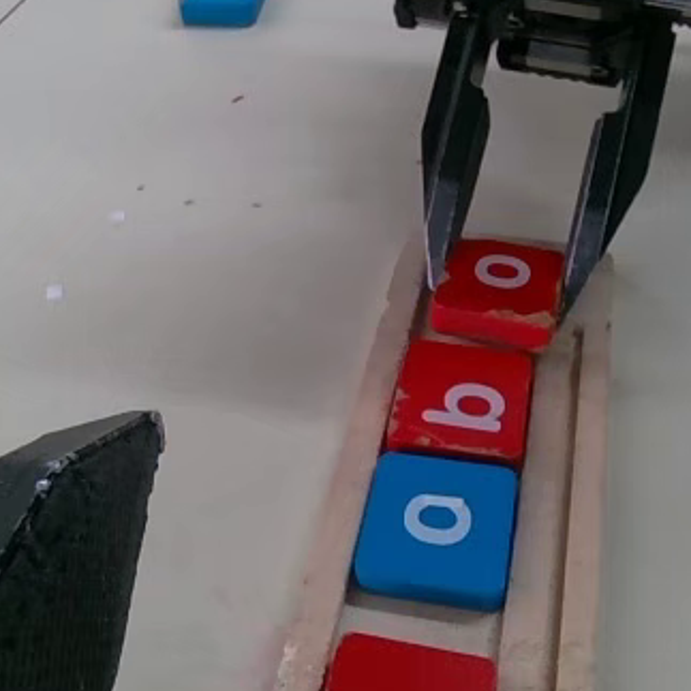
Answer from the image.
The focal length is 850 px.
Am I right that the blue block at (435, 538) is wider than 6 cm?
No.
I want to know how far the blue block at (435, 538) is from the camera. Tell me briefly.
Along the camera's viewing axis, the blue block at (435, 538) is 17.7 cm out.
